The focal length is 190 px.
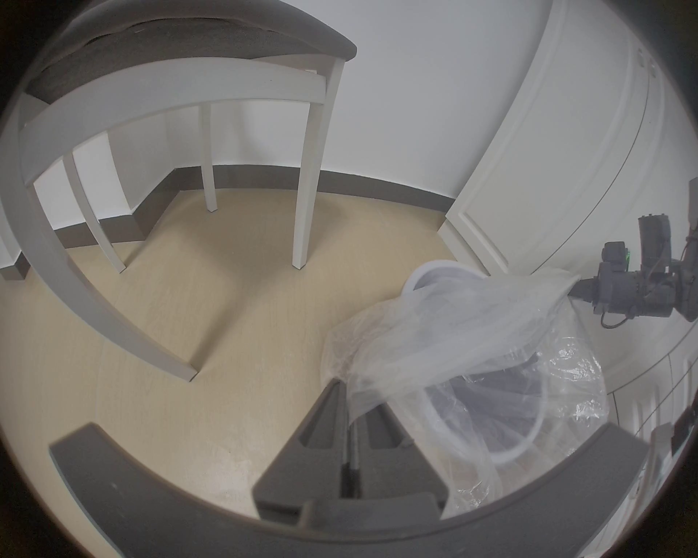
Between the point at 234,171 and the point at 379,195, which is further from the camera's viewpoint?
the point at 379,195

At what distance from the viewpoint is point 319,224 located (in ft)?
1.93

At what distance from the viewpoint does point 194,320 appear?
0.31 meters

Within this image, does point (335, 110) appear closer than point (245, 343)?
No

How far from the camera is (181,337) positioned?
280mm

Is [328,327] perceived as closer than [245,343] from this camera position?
No

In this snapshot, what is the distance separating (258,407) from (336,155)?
0.77 metres

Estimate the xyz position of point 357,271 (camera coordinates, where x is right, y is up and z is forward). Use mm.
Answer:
(25, 21, 505)

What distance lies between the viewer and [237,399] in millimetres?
255

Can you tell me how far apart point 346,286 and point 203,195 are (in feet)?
2.01

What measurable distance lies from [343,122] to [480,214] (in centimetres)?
57.0

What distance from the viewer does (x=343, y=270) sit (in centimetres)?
49.4

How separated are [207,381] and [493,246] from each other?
2.691 feet

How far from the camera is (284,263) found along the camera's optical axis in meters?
0.46

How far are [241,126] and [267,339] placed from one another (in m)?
0.65

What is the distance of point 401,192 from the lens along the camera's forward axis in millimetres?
806

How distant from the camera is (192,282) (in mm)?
352

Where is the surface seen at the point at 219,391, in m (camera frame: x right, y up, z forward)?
(-0.221, -0.191, 0.253)

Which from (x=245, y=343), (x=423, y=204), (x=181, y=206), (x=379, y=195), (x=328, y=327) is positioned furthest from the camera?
(x=423, y=204)

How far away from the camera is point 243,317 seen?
0.35 meters

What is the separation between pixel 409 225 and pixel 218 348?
761 millimetres

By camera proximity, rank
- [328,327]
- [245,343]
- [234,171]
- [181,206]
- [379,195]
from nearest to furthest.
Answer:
[245,343] < [328,327] < [181,206] < [234,171] < [379,195]

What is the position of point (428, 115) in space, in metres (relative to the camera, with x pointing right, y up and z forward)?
(0.301, 0.620, 0.534)
